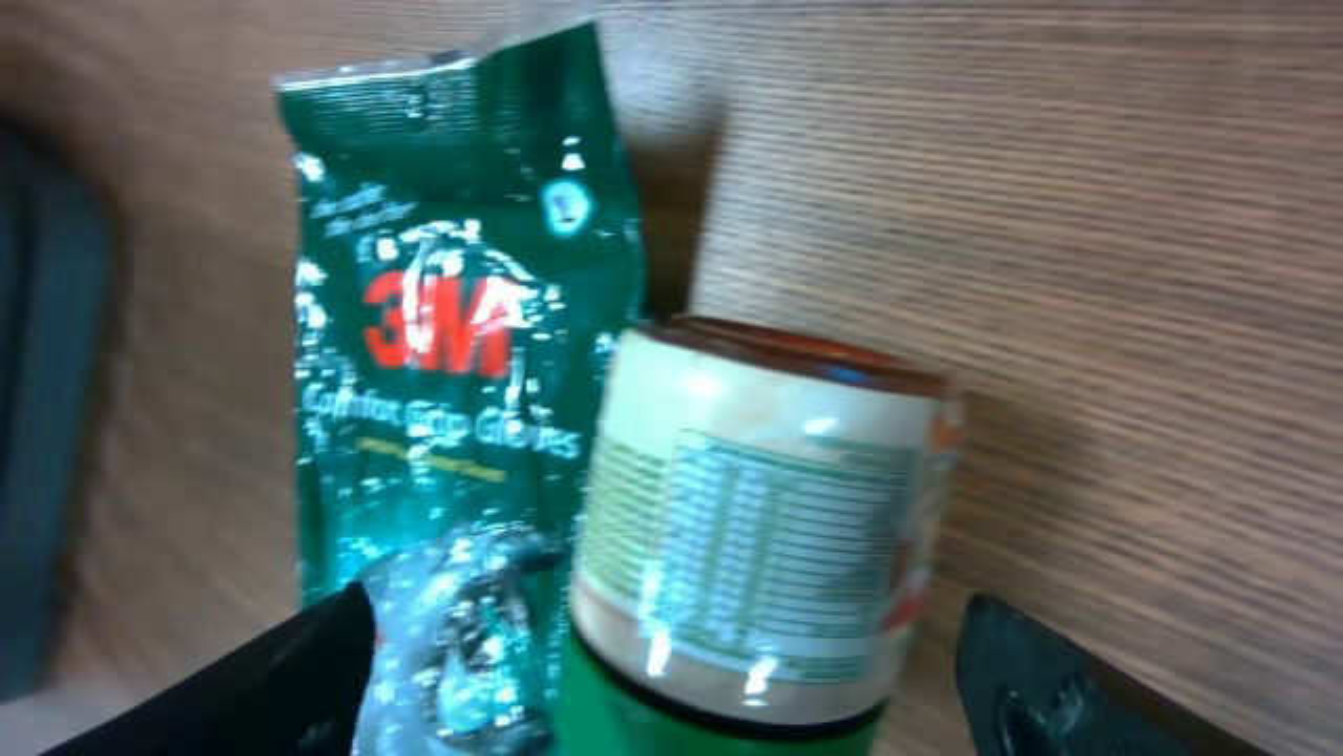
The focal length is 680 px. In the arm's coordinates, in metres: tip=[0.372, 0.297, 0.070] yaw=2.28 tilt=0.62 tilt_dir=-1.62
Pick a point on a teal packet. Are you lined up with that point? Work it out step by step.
Teal packet: pixel (469, 274)
Spot straight below the gripper: (705, 595)
Offset right in the image ≈ -0.101 m
Offset up in the image ≈ 0.063 m
Image right, in the arm's axes = (cos(yaw), sin(yaw)) = (cos(2.28), sin(2.28)) = (-0.651, 0.759)
Image up, in the arm's axes = (-sin(yaw), cos(yaw)) = (-0.759, -0.651)
Move = offset right × image right + offset up × image up = -0.101 × (-0.651, 0.759) + 0.063 × (-0.759, -0.651) = (0.018, -0.118) m
New position = tip + move = (0.372, 0.297) + (0.018, -0.118) = (0.390, 0.179) m
Distance to move = √(0.018² + (-0.118)²) = 0.119 m
Lined up (within 0.02 m)? 0.119 ≥ 0.02, so no
